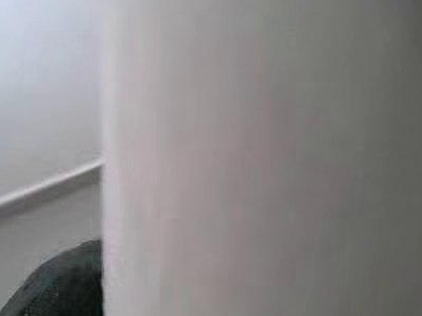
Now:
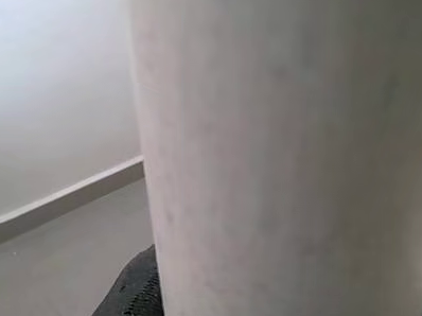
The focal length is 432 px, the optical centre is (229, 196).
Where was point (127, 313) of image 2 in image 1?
on the gripper
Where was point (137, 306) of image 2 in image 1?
on the gripper
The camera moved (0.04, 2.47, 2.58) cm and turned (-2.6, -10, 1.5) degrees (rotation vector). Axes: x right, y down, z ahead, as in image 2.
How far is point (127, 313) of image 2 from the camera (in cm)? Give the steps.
Match in image 1: it moves with the camera, so can't triangulate
Depth ~ 6.7 cm
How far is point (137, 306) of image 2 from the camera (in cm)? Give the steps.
Match in image 1: it moves with the camera, so can't triangulate
Depth ~ 6.8 cm
